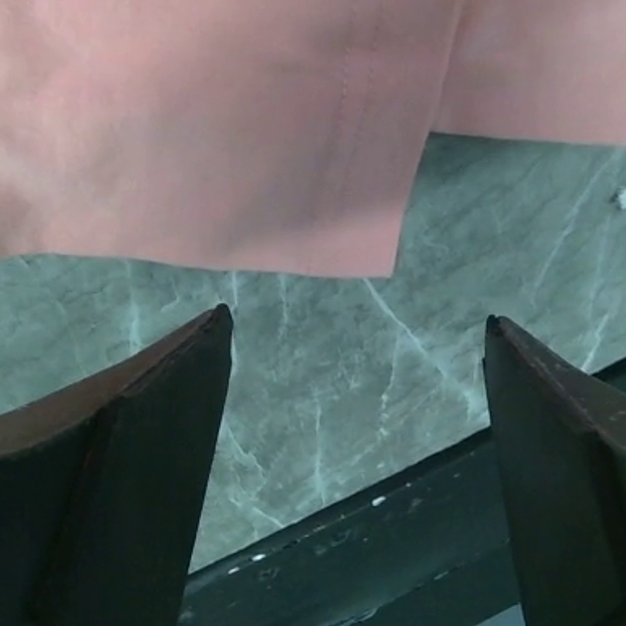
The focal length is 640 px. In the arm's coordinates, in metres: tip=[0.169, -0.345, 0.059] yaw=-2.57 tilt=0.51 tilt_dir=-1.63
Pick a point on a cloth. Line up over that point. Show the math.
Cloth: at (187, 60)
Going straight down, the gripper lands at: (313, 238)
Gap right in the image ≈ -0.030 m
Gap up in the image ≈ 0.054 m
Image right, in the arm's axes = (cos(yaw), sin(yaw)) = (cos(-2.57), sin(-2.57)) = (-0.841, -0.541)
Image up, in the arm's axes = (-sin(yaw), cos(yaw)) = (0.541, -0.841)
Move = gap right × image right + gap up × image up = -0.030 × (-0.841, -0.541) + 0.054 × (0.541, -0.841) = (0.054, -0.029) m
Target = tip + move = (0.169, -0.345) + (0.054, -0.029) = (0.223, -0.374) m
Length of the move = √(0.054² + (-0.029)²) = 0.061 m
Lined up to begin with (within 0.02 m)? 0.061 ≥ 0.02, so no
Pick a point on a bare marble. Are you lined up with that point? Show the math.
Bare marble: at (357, 380)
Going straight down, the gripper lands at: (313, 238)
Gap right in the image ≈ 0.013 m
Gap up in the image ≈ -0.059 m
Image right, in the arm's axes = (cos(yaw), sin(yaw)) = (cos(-2.57), sin(-2.57)) = (-0.841, -0.541)
Image up, in the arm's axes = (-sin(yaw), cos(yaw)) = (0.541, -0.841)
Move = gap right × image right + gap up × image up = 0.013 × (-0.841, -0.541) + (-0.059) × (0.541, -0.841) = (-0.043, 0.043) m
Target = tip + move = (0.169, -0.345) + (-0.043, 0.043) = (0.126, -0.302) m
Length of the move = √((-0.043)² + 0.043²) = 0.061 m
Lined up (within 0.02 m)? 0.061 ≥ 0.02, so no
